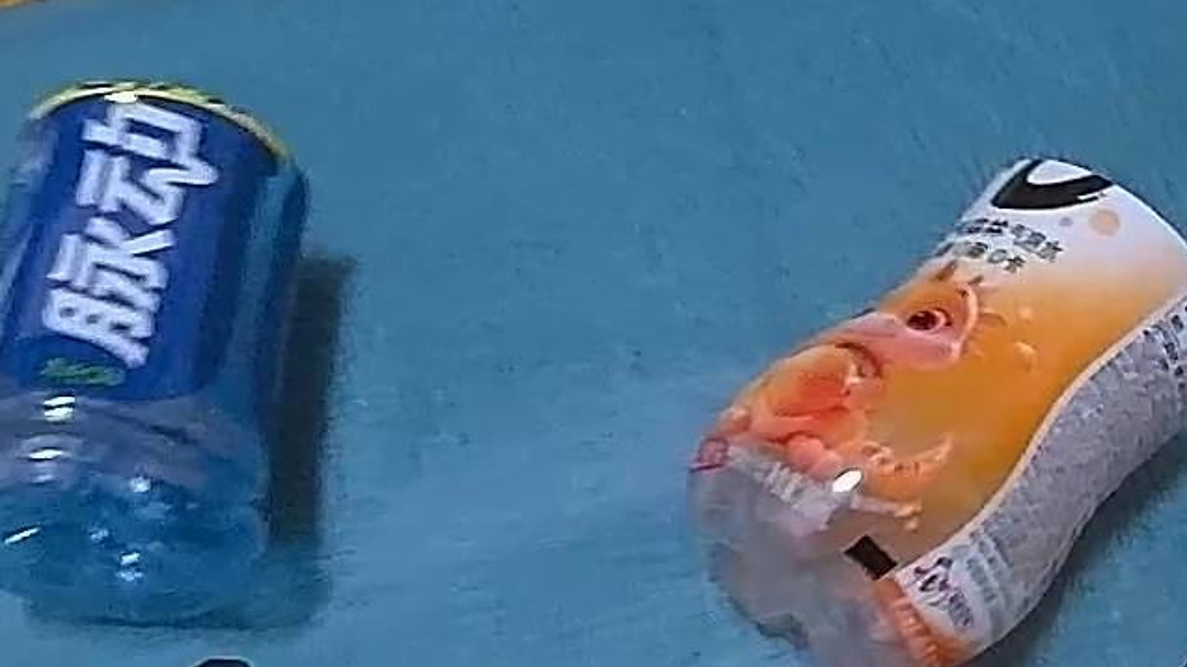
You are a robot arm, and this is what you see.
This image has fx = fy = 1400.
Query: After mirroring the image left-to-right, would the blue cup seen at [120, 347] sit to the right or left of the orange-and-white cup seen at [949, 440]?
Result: Right.
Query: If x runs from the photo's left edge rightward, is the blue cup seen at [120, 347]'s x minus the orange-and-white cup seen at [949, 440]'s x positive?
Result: No.
